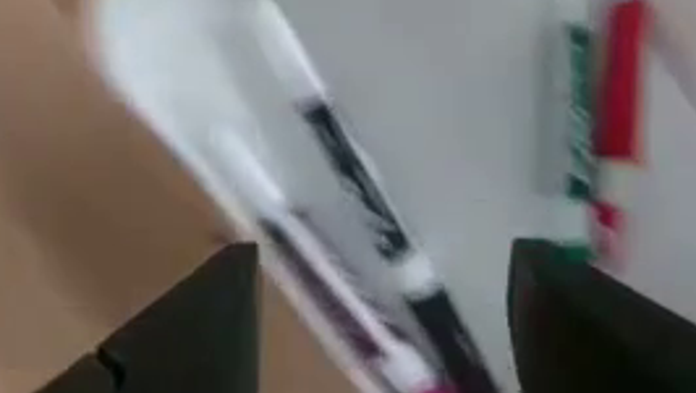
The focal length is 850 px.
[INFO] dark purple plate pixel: no dark purple plate in view
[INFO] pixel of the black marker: (338, 168)
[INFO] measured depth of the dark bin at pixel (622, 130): no dark bin visible
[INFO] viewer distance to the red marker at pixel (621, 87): 236 mm
